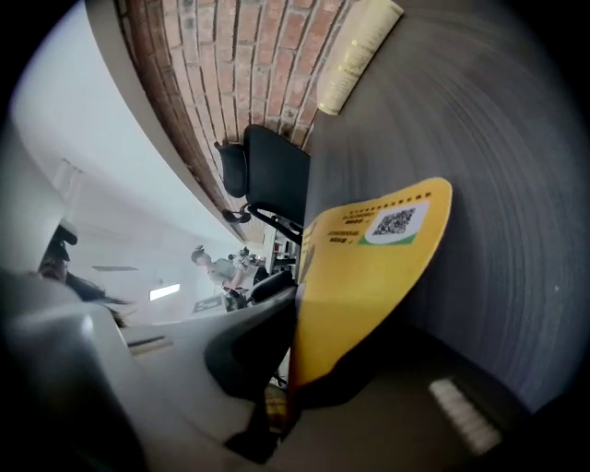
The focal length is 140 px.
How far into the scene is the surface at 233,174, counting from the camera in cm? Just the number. 63.9
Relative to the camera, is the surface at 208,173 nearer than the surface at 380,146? no
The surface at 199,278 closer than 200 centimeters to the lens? no
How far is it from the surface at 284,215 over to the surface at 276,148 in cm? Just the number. 42.0
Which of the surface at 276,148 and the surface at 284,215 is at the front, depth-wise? surface at 276,148
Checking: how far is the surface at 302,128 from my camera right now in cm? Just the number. 47.1
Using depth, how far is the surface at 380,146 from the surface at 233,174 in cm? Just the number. 69.6
